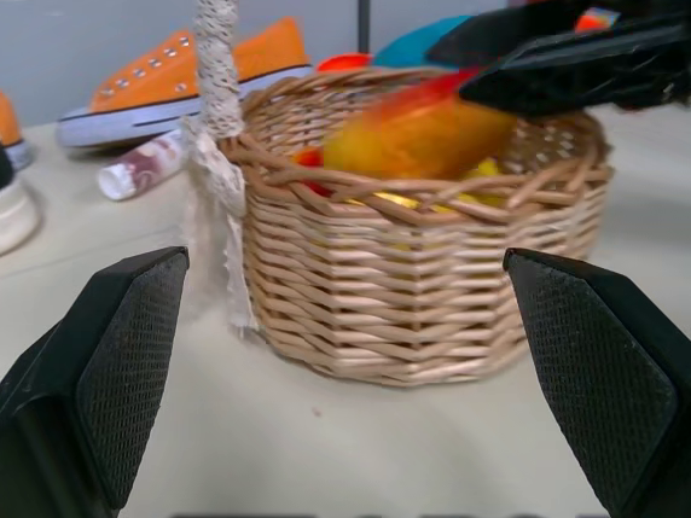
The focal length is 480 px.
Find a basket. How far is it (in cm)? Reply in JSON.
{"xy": [383, 289], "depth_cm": 18.9}
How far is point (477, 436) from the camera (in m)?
0.186
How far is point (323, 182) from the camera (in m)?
0.179
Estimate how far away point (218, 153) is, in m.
0.203
